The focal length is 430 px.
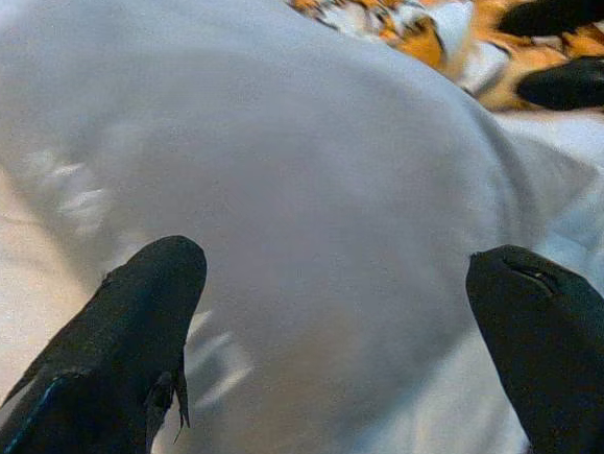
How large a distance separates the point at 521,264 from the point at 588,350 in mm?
24

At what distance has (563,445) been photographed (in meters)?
0.069

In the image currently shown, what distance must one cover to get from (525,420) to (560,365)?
15mm

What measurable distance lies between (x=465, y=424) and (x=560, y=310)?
224mm

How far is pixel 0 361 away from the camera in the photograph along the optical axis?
0.234 metres

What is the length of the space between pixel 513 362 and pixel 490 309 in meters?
0.013

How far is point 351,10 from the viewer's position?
1.945ft

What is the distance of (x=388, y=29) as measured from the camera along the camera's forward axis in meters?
0.535

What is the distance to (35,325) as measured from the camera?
24.8 cm

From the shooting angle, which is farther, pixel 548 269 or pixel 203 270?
pixel 203 270

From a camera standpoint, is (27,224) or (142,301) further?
(27,224)

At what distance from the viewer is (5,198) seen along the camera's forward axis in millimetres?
304

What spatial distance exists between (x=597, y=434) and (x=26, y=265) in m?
0.300

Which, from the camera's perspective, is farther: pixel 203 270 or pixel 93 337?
pixel 203 270

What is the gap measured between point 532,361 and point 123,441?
0.070 metres

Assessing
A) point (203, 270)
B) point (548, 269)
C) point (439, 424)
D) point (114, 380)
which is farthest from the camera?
point (439, 424)

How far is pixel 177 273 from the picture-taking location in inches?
3.39

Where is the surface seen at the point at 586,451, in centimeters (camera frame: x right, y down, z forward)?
(4.3, 3.4, 6.5)

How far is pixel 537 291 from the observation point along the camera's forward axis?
0.255ft

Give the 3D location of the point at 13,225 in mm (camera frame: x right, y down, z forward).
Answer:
(-195, -1, 288)

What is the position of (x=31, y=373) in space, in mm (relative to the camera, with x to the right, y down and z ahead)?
(-37, 20, 59)

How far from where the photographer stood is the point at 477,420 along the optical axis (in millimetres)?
267

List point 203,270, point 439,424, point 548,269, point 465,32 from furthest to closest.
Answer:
point 465,32, point 439,424, point 203,270, point 548,269
